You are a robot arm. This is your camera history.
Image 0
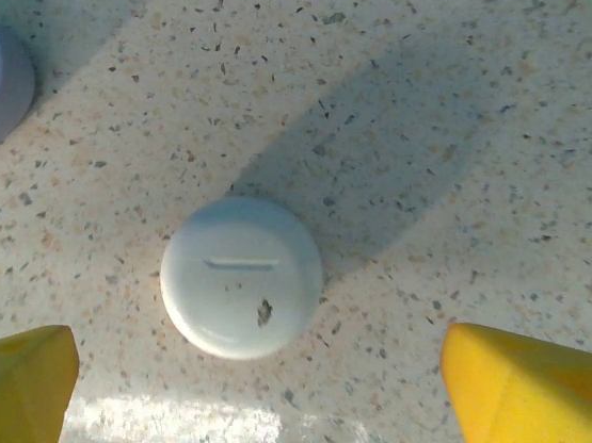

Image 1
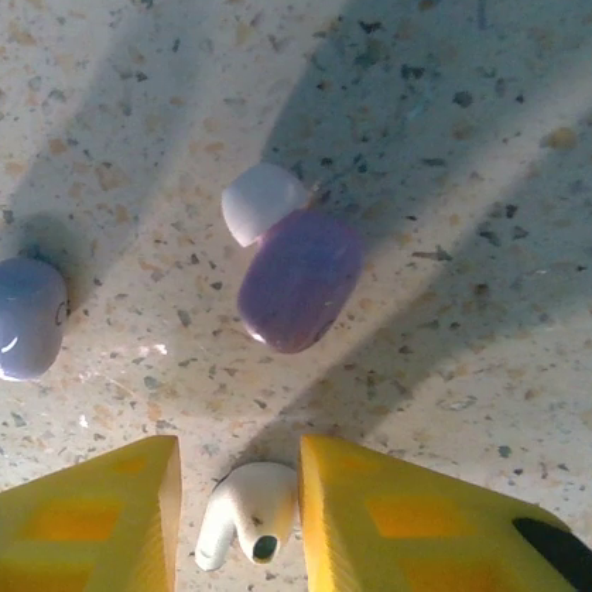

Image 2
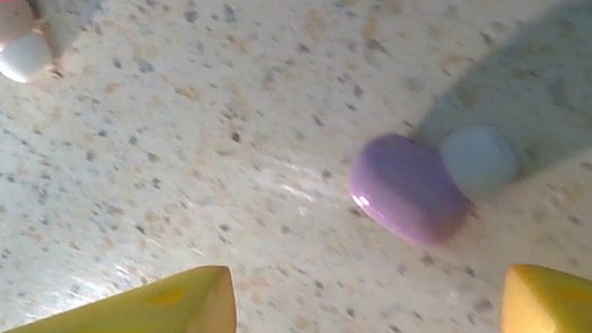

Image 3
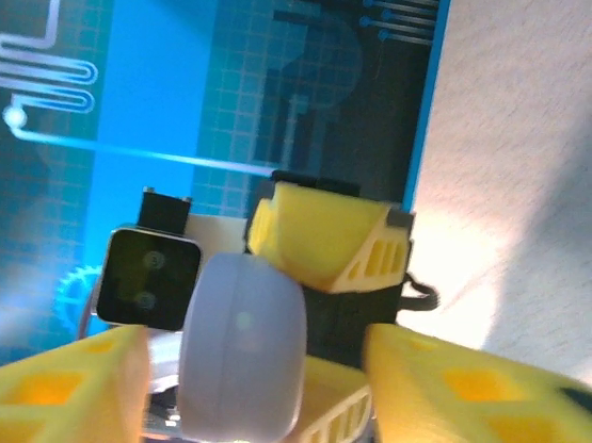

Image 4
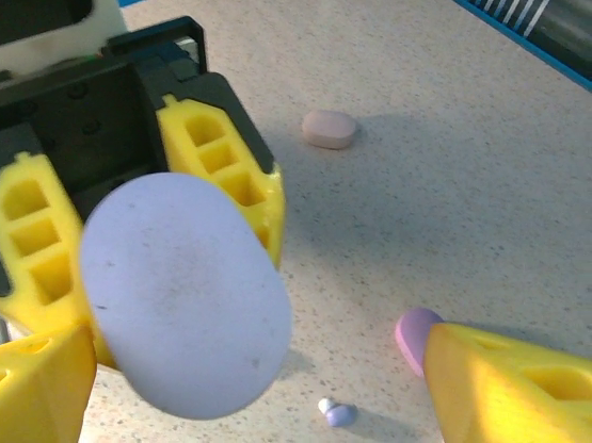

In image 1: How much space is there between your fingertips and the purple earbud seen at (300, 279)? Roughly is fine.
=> About 4 cm
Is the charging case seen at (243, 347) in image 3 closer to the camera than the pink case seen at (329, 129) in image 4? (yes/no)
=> Yes
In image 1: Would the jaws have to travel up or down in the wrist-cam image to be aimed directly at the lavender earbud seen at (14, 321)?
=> Up
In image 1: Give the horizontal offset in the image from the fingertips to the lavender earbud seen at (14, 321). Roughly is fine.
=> Left 4 cm
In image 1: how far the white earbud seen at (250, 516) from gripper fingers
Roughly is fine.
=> About 1 cm
